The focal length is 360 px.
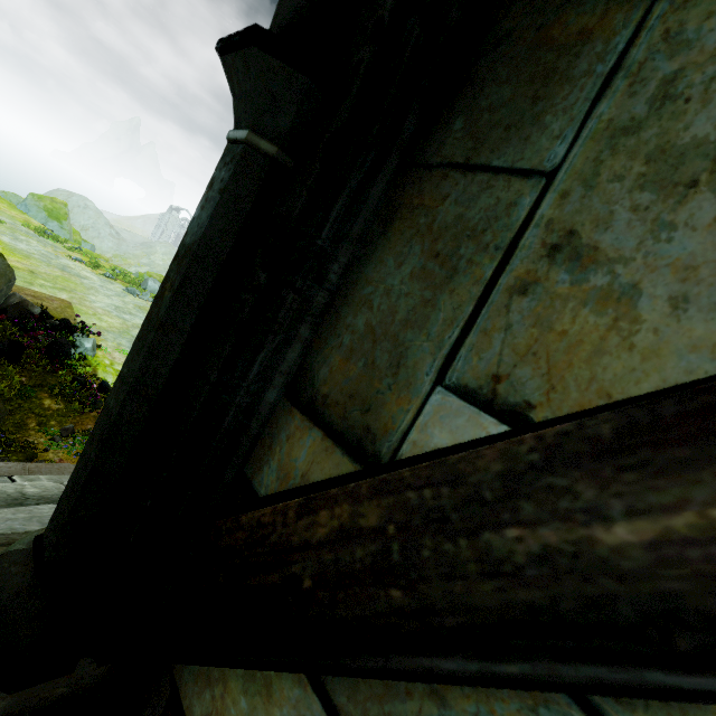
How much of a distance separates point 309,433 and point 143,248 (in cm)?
7886

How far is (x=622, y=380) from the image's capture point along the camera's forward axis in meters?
0.50

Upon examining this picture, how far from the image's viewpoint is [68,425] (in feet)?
35.0

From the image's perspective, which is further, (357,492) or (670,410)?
(357,492)

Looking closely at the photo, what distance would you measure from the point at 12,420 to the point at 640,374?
14.0 m

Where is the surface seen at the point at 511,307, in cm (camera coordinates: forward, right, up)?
(63, 27, 9)

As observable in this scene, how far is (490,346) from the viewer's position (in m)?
0.63

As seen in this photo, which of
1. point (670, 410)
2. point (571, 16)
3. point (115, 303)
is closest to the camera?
point (670, 410)

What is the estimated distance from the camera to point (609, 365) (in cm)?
52

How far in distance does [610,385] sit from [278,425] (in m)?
0.72

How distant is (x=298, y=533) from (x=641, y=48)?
112 cm

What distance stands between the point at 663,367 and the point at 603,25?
25.3 inches

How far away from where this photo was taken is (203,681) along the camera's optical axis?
3.04ft

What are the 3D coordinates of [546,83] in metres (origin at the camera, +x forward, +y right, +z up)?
(0.69, 0.37, 0.53)

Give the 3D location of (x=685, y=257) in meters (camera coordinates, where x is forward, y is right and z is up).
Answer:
(0.49, 0.45, 0.14)

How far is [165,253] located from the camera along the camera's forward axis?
2635 inches

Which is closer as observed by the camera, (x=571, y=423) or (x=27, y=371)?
(x=571, y=423)

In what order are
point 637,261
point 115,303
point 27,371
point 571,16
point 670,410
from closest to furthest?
point 670,410 → point 637,261 → point 571,16 → point 27,371 → point 115,303

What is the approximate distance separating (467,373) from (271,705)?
0.83 metres

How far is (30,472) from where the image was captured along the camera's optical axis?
8.87ft

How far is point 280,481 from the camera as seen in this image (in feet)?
2.86

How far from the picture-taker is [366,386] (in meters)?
0.78

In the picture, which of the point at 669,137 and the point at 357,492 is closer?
the point at 669,137
